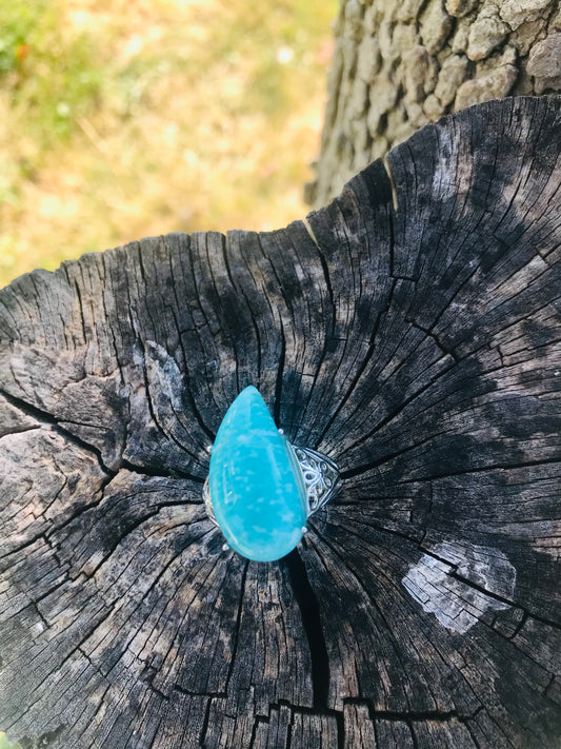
What is the distance between the camera and the blue-green gemstone @ <257, 483>?
Options: 0.059 metres | 0.228 metres | 0.116 metres | 0.030 metres
=> 0.116 metres
what is distance between pixel <519, 219> and pixel <160, 562>
Options: 0.039 metres | 0.076 metres | 0.020 metres
=> 0.076 metres
How far into the scene is pixel <451, 279>, counting from the camera?
Options: 0.030 metres | 0.015 metres | 0.132 metres | 0.063 metres
=> 0.132 metres
Tell me the distance from the viewpoint to pixel <533, 274>.
Options: 0.129 metres | 0.210 metres
=> 0.129 metres
Find the depth of pixel <519, 219>.
Options: 0.131 metres | 0.538 metres | 0.064 metres | 0.265 metres
=> 0.131 metres
For this image, determine the depth of pixel <160, 562>.
Options: 0.128 metres | 0.345 metres | 0.078 metres | 0.210 metres
=> 0.128 metres
Measure the straight-line distance from the blue-green gemstone @ <257, 483> to pixel <533, 274>.
Options: 0.223 metres | 0.053 metres | 0.109 metres
=> 0.053 metres
